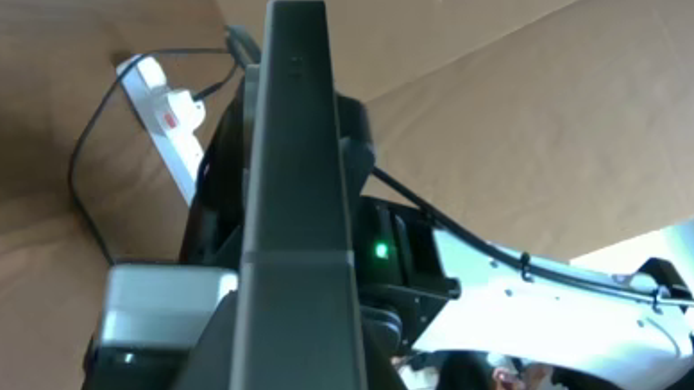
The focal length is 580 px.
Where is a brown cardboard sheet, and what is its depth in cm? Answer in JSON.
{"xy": [614, 124], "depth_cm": 92.7}
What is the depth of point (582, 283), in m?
0.35
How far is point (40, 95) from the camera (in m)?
0.54
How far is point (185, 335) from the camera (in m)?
0.17
